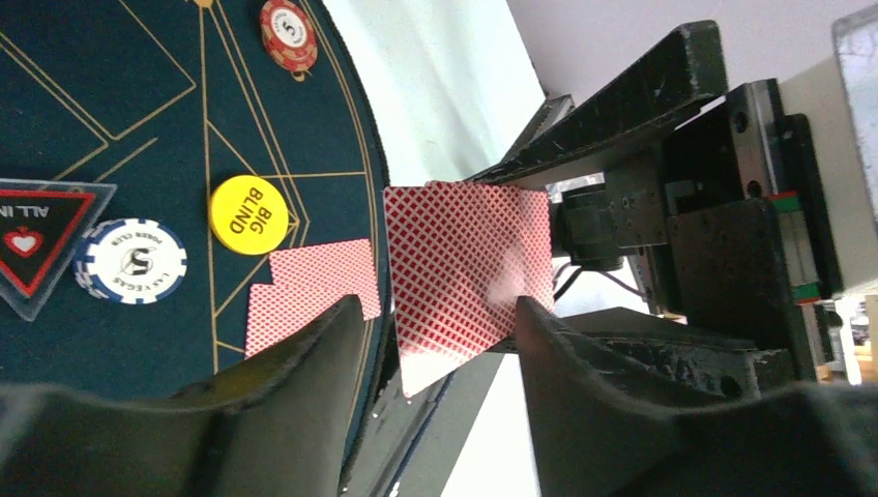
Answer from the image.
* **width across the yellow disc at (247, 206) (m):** 0.05
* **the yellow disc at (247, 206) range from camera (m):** 0.28
